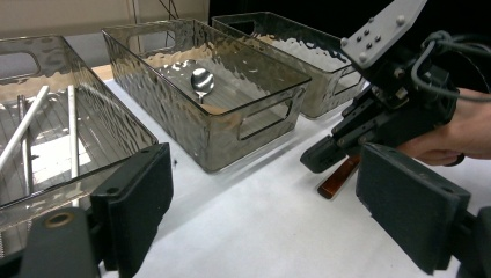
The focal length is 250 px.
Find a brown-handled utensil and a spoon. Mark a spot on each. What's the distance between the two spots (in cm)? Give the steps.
Brown-handled utensil: at (332, 183), depth ≈ 26.5 cm
Spoon: at (202, 78), depth ≈ 37.8 cm
Difference in the image plane ≈ 21.0 cm
Depth difference = 37.8 − 26.5 = 11.3 cm
Straight-line distance = √(difference in the image plane² + depth difference²) = √(21.0² + 11.3²) = 23.8 cm
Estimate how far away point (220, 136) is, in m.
0.239
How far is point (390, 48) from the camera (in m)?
0.182
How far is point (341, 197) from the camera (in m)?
0.264
